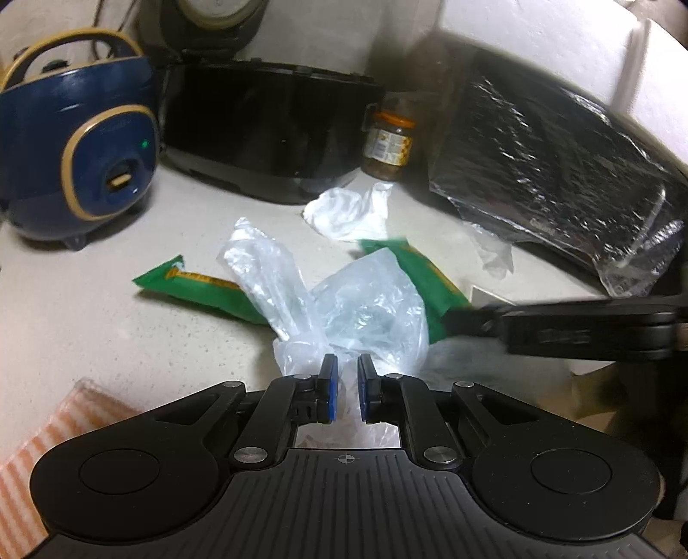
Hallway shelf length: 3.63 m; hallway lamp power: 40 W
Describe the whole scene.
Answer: A black two-fingered gripper reaches over a pale, cluttered counter towards a crumpled clear plastic bag, with green packets just behind it. Kitchen appliances and a small jar stand along the back, and something wrapped in shiny black plastic is on the right. Part of another black device reaches in from the right edge, and a striped cloth lies at the lower left.
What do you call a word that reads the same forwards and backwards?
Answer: A palindrome
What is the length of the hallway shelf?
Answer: 3.63 m
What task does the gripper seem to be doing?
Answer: Handling a clear plastic bag
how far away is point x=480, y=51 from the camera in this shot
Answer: ~13.0 inches
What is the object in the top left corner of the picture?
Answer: It is a dark blue appliance with a gold-coloured handle, which looks like a small rice cooker.
